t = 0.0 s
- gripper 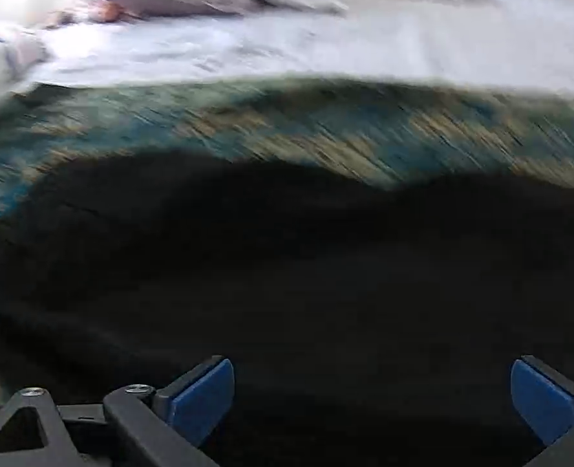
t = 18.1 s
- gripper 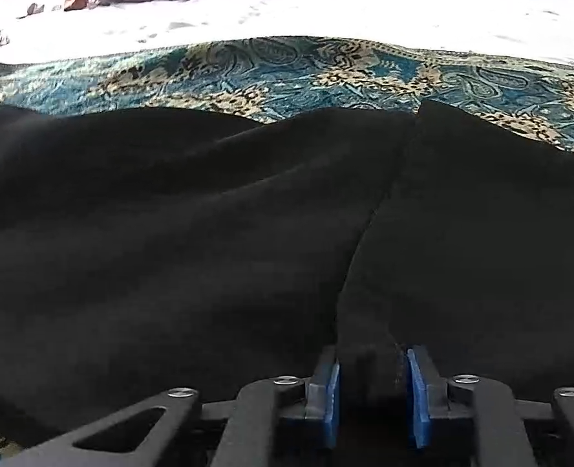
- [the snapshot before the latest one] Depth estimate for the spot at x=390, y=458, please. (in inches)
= 7.2
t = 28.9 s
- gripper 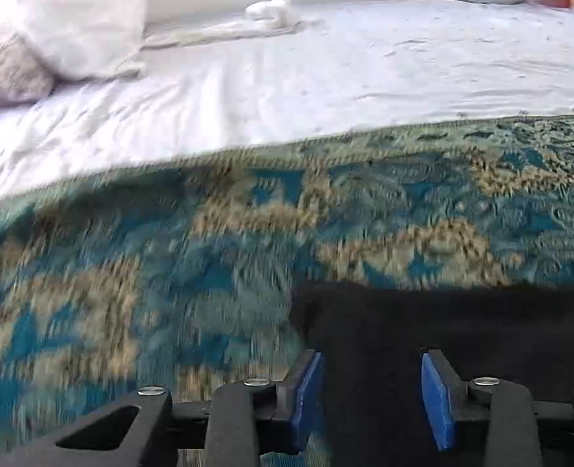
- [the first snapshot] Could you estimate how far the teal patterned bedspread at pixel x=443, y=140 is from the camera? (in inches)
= 16.6
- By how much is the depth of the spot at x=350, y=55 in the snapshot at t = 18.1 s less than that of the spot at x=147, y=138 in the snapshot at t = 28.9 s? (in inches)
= 4.0
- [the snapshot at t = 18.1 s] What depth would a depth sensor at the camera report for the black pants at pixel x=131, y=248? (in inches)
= 8.1
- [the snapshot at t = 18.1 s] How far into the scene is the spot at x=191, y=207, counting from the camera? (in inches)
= 8.9
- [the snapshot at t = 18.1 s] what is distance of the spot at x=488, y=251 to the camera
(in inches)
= 7.5
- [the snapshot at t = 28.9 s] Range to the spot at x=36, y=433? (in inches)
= 8.4
